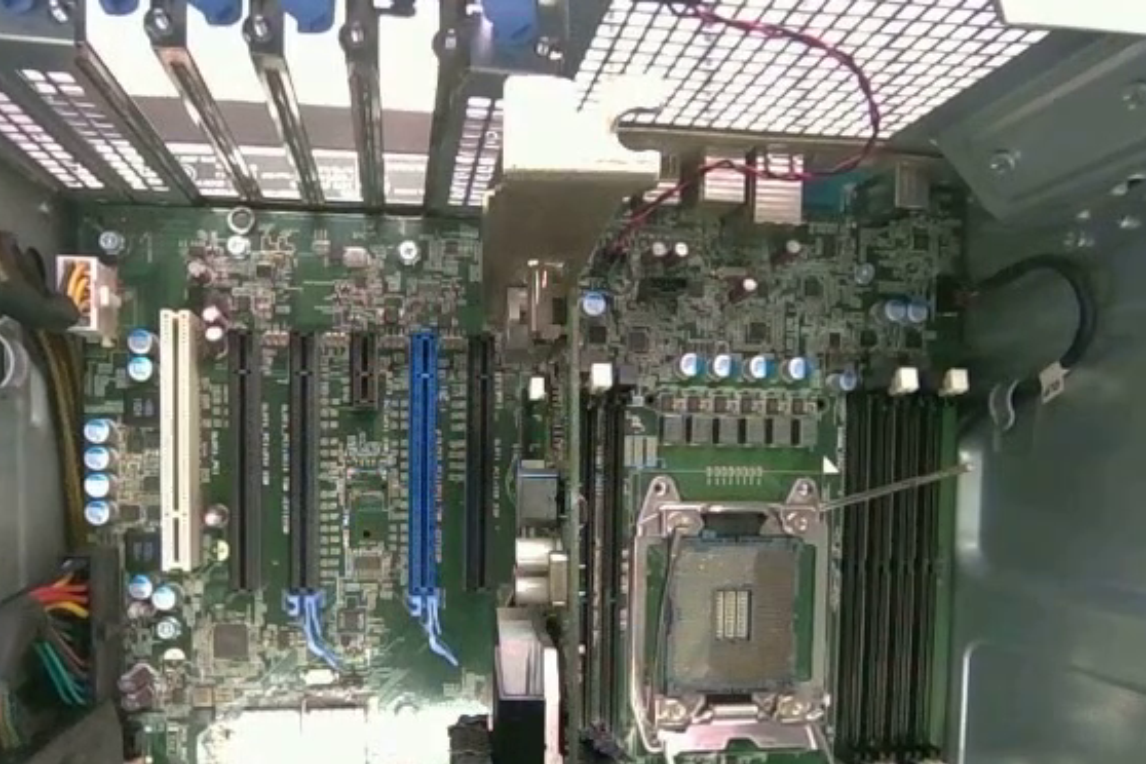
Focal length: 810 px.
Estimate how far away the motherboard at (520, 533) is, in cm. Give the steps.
Real span ≈ 31.4 cm
Opposite edges: (99, 539), (949, 528)
Span in the image = √((949 - 99)² + (539 - 528)²) = 850 px
Distance = focal length · real span / span in the image = 810 · 31.4 / 850 = 29.9 cm
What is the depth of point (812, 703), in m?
0.31
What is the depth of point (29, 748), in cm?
21.0
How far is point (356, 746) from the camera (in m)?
0.29
